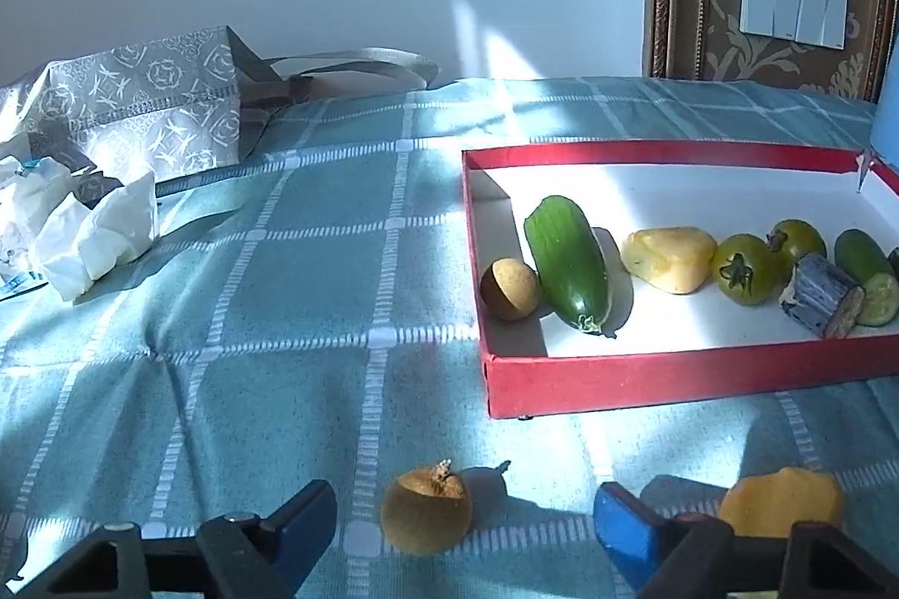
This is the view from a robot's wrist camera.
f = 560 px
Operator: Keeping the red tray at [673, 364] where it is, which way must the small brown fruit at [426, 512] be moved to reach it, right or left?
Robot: Right.
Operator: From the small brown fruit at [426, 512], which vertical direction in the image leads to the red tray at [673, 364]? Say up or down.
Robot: Up.
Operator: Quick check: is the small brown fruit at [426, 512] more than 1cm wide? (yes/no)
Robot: Yes.
